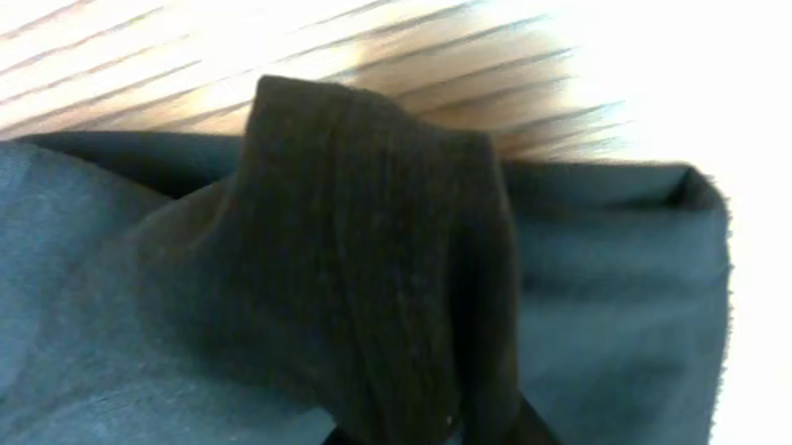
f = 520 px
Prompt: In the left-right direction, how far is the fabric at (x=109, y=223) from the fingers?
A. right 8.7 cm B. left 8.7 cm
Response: B

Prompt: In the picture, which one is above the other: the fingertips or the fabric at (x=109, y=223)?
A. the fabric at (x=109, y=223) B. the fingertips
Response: A

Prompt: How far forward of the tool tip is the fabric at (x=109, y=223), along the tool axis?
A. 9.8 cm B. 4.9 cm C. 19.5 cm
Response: B

